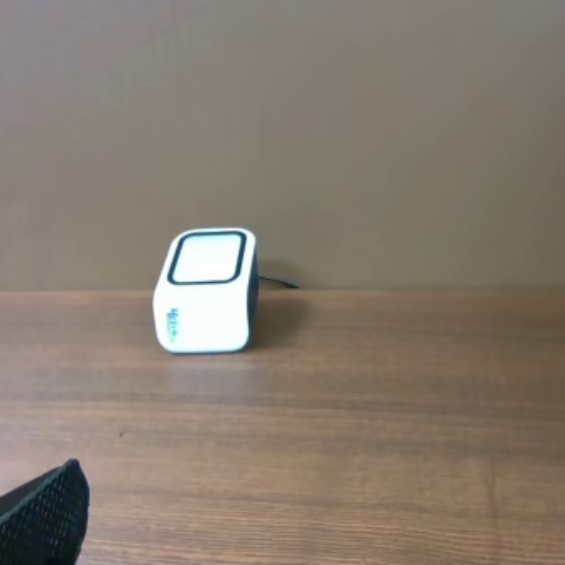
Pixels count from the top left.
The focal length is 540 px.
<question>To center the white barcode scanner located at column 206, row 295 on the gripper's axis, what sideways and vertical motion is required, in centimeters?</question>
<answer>You'd move 13.4 cm to the left and 13.7 cm down.</answer>
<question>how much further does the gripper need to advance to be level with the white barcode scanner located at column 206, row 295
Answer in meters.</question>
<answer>Estimated 0.386 m.</answer>
